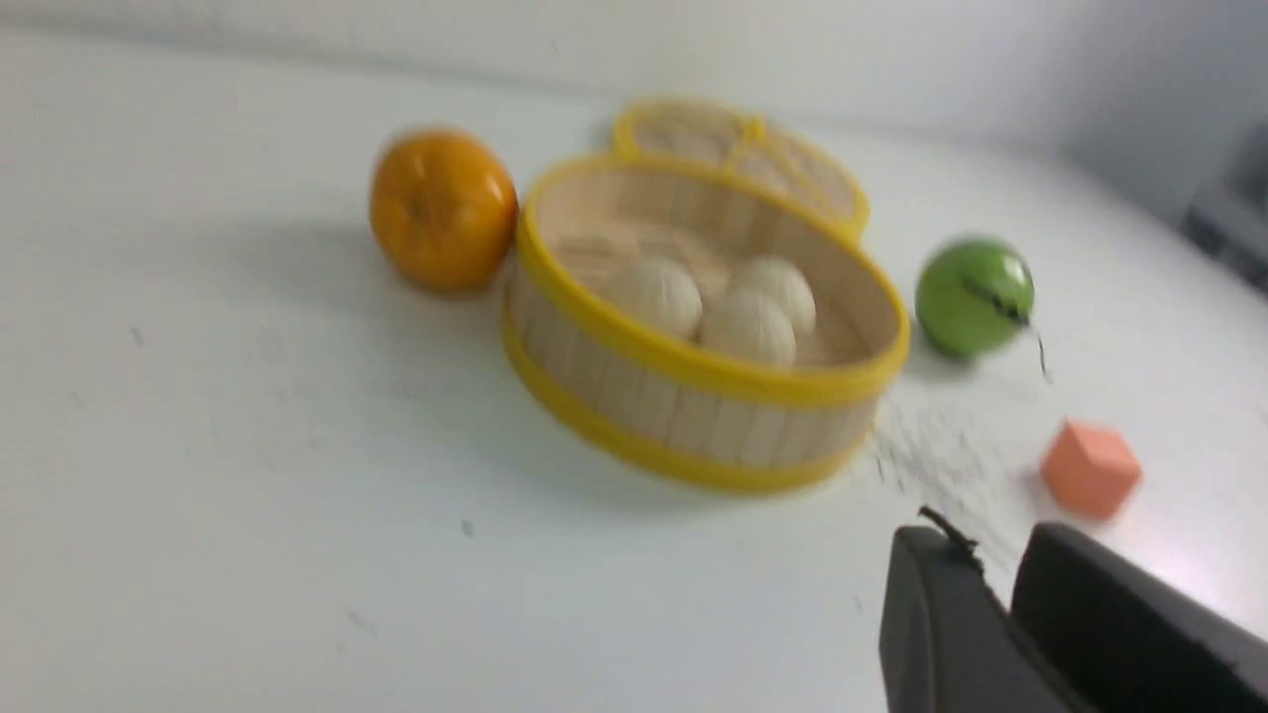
(1) Give me the width of the basket at (737, 427), please.
Solution: 19.8 cm
(2) Depth reading at the basket at (737, 427)?
Solution: 42.8 cm
